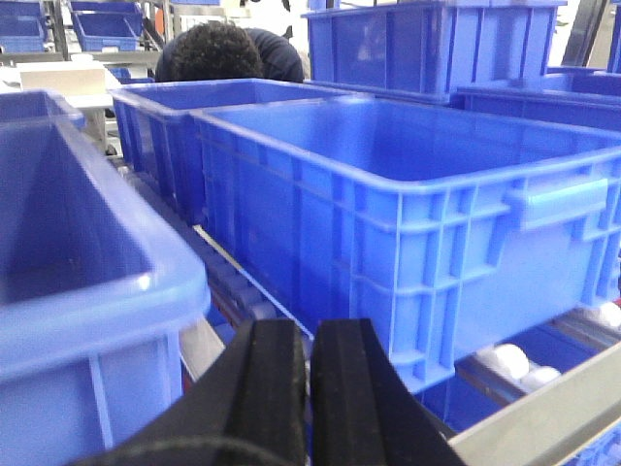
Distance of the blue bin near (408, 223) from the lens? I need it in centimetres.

Estimated at 31.4 centimetres.

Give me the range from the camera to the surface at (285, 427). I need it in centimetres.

Maybe 7.6 centimetres.

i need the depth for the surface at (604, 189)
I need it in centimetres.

38.4 centimetres or so.

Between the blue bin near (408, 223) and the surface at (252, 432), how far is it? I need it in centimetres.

25.4 centimetres or so.

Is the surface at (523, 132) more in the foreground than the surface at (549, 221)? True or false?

False

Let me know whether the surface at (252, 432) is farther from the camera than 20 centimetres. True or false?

False

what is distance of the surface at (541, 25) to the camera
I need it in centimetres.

Looks like 86.3 centimetres.

